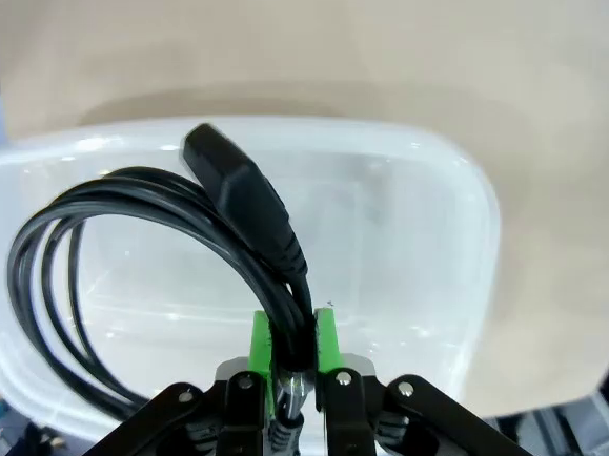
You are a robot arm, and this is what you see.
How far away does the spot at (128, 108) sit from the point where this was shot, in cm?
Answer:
24.5 centimeters
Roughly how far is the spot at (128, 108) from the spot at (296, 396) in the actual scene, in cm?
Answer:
22.2 centimeters
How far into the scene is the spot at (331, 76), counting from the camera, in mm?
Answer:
232 millimeters
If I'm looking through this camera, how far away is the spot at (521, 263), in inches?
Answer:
10.9 inches
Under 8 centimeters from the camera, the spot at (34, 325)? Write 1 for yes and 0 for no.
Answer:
0
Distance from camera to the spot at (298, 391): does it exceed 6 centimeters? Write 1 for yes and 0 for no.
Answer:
1
